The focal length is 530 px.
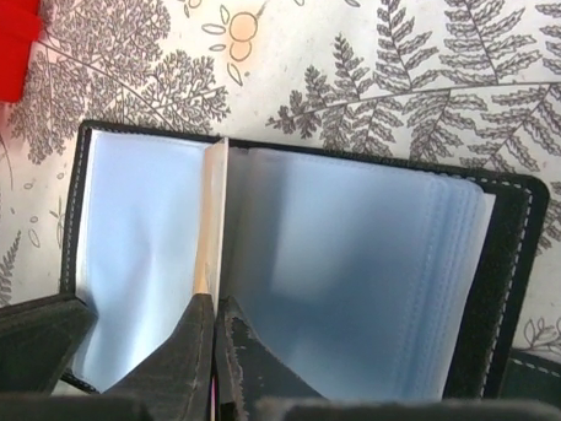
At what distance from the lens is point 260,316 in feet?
0.511

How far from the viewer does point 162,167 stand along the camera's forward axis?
7.09 inches

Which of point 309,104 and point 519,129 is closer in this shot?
point 519,129

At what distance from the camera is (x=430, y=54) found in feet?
0.496

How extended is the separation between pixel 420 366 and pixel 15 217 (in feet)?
0.595

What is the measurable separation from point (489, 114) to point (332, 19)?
55mm

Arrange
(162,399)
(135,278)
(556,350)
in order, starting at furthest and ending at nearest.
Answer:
(135,278)
(556,350)
(162,399)

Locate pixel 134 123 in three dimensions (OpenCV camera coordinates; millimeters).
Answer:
(-56, -33, 198)

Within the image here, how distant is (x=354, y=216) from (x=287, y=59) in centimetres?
5.8

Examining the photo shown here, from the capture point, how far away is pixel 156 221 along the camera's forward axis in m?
0.182

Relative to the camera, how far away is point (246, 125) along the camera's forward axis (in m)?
0.176

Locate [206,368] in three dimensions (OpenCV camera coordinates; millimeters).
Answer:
(-13, 28, 90)

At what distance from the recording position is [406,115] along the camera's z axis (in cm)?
15.3

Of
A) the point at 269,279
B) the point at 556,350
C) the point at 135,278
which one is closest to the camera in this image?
the point at 556,350

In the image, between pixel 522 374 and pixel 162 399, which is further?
pixel 522 374

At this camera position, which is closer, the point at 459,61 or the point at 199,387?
the point at 199,387

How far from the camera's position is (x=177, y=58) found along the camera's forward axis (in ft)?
0.626

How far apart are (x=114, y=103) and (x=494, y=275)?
14.7 cm

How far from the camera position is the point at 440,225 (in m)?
0.135

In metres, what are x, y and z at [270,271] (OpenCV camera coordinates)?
(-0.003, 0.018, 0.155)

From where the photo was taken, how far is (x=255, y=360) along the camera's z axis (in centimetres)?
9.5

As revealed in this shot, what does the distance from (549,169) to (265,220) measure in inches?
2.87

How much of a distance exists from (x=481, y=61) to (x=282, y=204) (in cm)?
6.3
